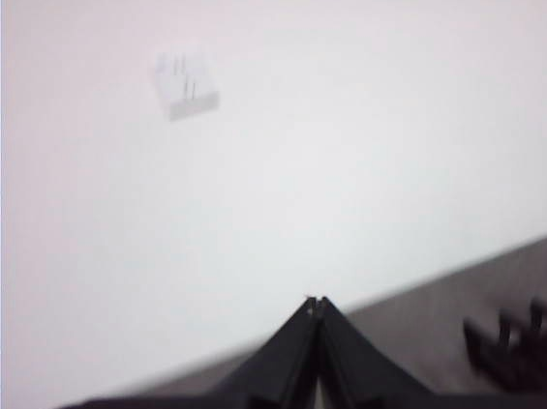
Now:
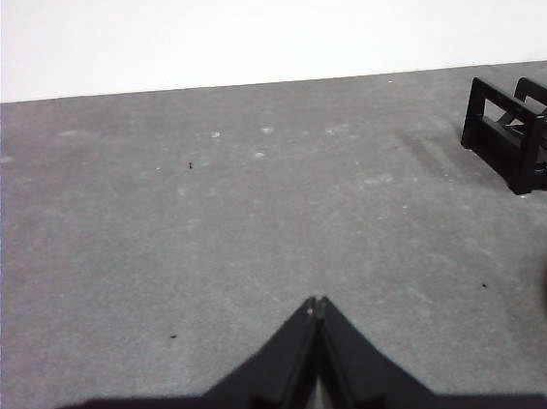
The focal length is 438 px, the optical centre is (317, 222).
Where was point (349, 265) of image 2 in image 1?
out of view
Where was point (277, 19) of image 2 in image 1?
[291, 280]
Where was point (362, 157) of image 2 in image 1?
hidden
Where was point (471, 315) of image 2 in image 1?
out of view
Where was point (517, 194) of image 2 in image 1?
out of view
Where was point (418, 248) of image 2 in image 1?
out of view
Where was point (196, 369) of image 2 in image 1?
out of view
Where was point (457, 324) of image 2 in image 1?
out of view
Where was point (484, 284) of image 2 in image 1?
out of view
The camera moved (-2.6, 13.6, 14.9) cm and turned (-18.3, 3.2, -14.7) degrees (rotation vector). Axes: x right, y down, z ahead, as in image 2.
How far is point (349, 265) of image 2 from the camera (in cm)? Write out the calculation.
Match in image 1: out of view, so can't triangulate
Depth by eye ≈ 34.0 cm
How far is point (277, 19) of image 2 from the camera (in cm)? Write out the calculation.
Match in image 1: (291, 280)
Lens distortion: small
With the camera's turn undone = (291, 280) rotated by (18.3, -3.2, 14.7) degrees = (270, 128)
Parallax in y = 128 - 19 = 109 px
Pixels from centre = 128 - 222 = -94 px
Depth = (focal length · move down - pixels from centre · move ahead) / parallax = (438 · 13.6 - (-94) · 14.9) / 109 = (5956.8 - (-1400.6)) / 109 = 7357.4 / 109 = 67.5 cm
